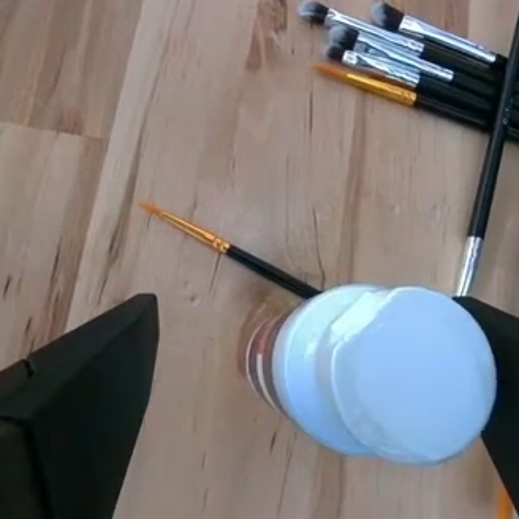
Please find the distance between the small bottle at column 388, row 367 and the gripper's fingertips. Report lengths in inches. 1.3 inches
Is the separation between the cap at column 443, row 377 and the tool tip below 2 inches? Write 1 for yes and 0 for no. 1
